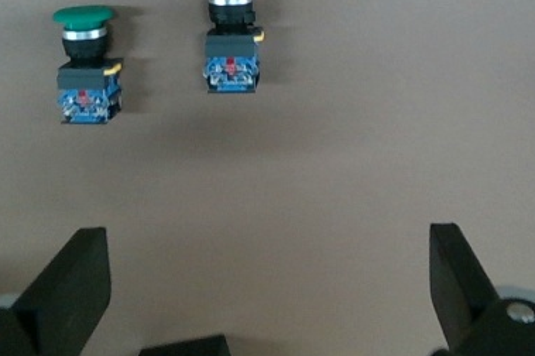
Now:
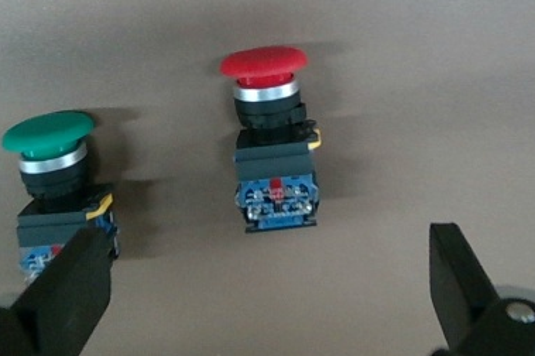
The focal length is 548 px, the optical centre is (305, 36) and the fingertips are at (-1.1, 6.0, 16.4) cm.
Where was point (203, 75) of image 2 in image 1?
out of view
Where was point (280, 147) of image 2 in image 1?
[235, 37]
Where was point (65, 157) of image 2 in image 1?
[93, 32]
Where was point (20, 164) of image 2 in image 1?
[63, 33]
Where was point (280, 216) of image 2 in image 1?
[231, 84]
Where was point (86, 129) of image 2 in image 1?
[108, 16]
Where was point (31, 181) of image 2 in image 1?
[69, 45]
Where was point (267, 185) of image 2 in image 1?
[224, 62]
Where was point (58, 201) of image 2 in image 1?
[85, 61]
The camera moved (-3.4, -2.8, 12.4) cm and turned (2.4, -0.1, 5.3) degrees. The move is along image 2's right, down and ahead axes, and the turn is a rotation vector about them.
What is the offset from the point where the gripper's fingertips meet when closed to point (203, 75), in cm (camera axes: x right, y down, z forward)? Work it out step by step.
Same point in image 1: out of view, so can't triangulate
Depth by eye ≈ 26.3 cm
Right of the camera = (x − centre x) × depth ÷ focal length = (203 − 305) × 26.3 ÷ 548 = -4.9 cm
Down from the camera = (y − centre y) × depth ÷ focal length = (75 − 36) × 26.3 ÷ 548 = 1.9 cm
From the fingertips = (right, down, depth) − fingertips = (-4.9, 1.9, 26.3) − (-1.1, 6.0, 16.4) = (-3.8, -4.1, 9.9) cm
If I closed now, would that point be between the fingertips? no
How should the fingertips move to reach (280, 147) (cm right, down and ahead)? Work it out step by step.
Same point in image 1: (235, 37)
Lens distortion: small
Corrected for the turn = (235, 37) rotated by (-2.4, 0.1, -5.3) degrees = (237, 66)
Shift in y = 66 − 147 = -81 px
Pixels from centre = 66 − 36 = 30 px
Depth = (focal length × move down − pixels from centre × move ahead) ÷ shift = (548 × (-2.8) − 30 × 12.4) ÷ (-81) = (-1534.4 − 372) ÷ (-81) = -1906.4 ÷ (-81) = 23.5 cm
Right of the camera = (x − centre x) × depth ÷ focal length = (280 − 305) × 23.5 ÷ 548 = -1.1 cm
Down from the camera = (y − centre y) × depth ÷ focal length = (147 − 36) × 23.5 ÷ 548 = 4.8 cm
From the fingertips = (right, down, depth) − fingertips = (-1.1, 4.8, 23.5) − (-1.1, 6.0, 16.4) = (0.0, -1.2, 7.1) cm
If I closed now, would that point be between the fingertips? no
